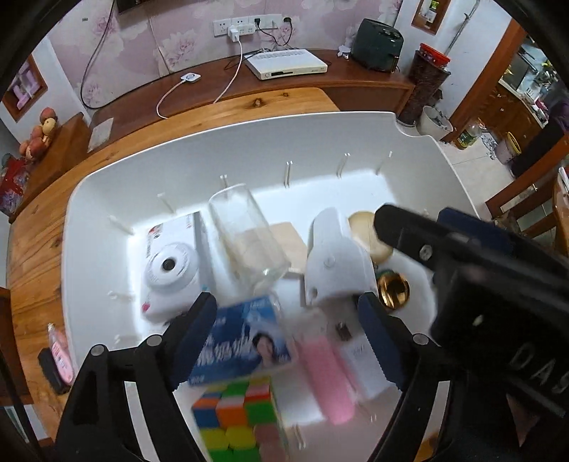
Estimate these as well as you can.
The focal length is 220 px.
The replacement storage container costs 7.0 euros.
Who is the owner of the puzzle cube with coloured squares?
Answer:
Cannot be determined from the photo.
Which of the two, the spot at pixel (245,306) or the white set-top box at pixel (288,64), is further from the camera?
Answer:
The white set-top box at pixel (288,64).
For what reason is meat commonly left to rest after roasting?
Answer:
Meat is rested so that it retains more of its juices when it is carved.
In terms of distance from the camera, does the colour cube at pixel (238,423) exceed the point at pixel (327,377)? Reply YES or NO.
Answer:
NO.
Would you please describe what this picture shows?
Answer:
The picture shows black gripper parts above a white container holding assorted small items, including a multicoloured cube, on a wooden table inside a home.
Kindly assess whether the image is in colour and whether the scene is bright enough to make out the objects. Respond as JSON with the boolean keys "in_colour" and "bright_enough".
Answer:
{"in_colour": true, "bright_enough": true}
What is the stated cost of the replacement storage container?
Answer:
The stated cost of the replacement storage container is 7.0 euros.
